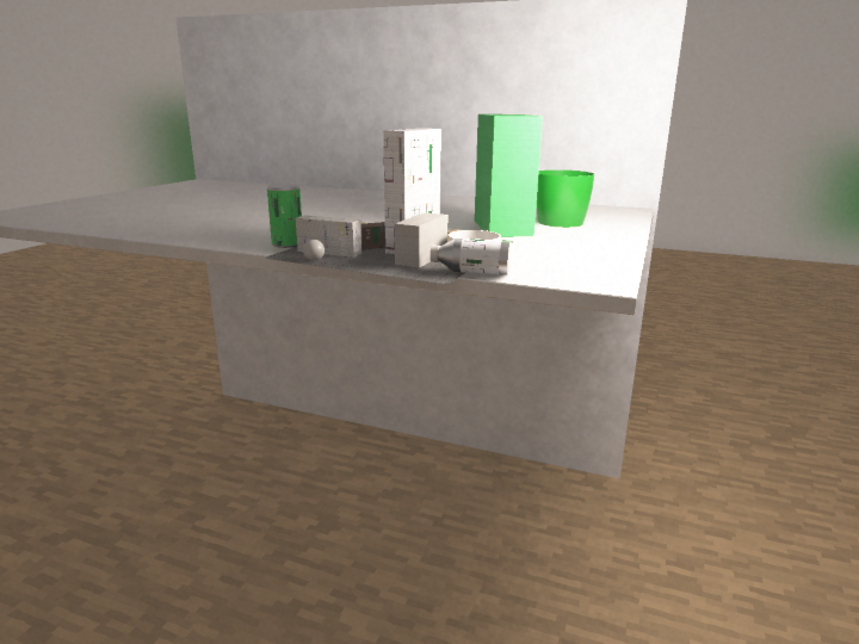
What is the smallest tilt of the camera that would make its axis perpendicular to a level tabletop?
70°.
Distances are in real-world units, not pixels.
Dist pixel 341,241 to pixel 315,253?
7 cm.
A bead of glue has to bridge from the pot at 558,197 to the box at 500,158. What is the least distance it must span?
4 cm.
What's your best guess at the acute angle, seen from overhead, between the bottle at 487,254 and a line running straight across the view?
12°.
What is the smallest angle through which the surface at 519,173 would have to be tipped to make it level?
90°.
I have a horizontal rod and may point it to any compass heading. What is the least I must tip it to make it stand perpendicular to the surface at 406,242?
0°.
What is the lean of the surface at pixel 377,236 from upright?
0°.
